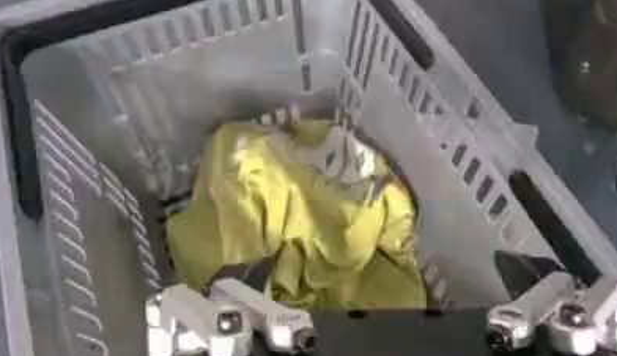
Operator: How far off is the cloth at column 291, row 218 from whoever took this picture? Answer in millimeters. No need to be exact. Write numbers in words.
Robot: four hundred twenty-seven millimetres
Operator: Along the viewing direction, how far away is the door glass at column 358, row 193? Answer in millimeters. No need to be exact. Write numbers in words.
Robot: not in the image
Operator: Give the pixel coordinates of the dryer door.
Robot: can't see any dryer door
Operator: What's the camera's distance to point column 81, row 62? Answer in millimeters. No need to be exact. Write numbers in words.
Robot: four hundred twelve millimetres
